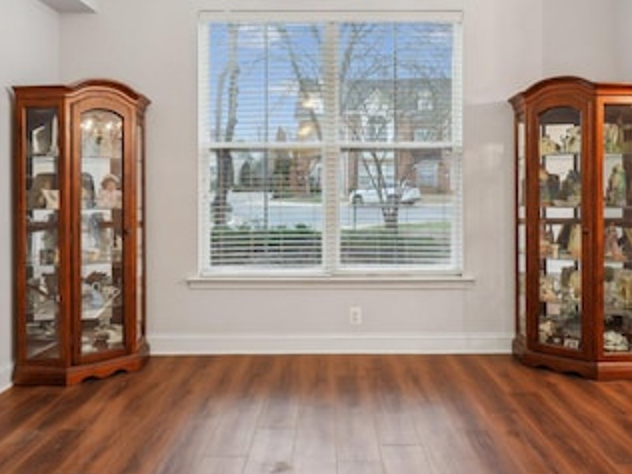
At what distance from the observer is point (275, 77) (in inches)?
183

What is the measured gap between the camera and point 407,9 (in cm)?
451

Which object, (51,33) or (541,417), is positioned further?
(51,33)

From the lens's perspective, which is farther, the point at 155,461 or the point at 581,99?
the point at 581,99

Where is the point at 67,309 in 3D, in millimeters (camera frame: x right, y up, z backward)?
(-1537, -438, -4010)

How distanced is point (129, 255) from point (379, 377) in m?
1.83

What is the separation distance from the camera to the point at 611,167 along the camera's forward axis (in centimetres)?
400

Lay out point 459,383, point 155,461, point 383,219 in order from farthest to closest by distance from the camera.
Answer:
1. point 383,219
2. point 459,383
3. point 155,461

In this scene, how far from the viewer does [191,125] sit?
4.63 meters

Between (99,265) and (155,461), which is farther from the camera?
(99,265)

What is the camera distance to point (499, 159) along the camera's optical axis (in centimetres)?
458

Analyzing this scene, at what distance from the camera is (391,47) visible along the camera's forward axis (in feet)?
15.1

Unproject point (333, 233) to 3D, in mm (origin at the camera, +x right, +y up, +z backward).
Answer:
(130, 37, -4699)

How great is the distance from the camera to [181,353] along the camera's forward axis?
470cm

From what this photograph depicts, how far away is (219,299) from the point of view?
4689 millimetres

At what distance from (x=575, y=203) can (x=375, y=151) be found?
1434 millimetres

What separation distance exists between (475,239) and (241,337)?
1.85 m

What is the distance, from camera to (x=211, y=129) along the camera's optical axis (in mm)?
4681

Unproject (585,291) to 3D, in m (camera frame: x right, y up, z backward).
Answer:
(1.74, -0.34, -4.08)

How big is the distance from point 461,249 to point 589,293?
95 centimetres

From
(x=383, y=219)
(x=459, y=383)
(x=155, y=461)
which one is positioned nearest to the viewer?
(x=155, y=461)

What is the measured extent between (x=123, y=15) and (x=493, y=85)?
9.01ft

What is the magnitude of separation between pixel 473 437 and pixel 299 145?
7.94 feet
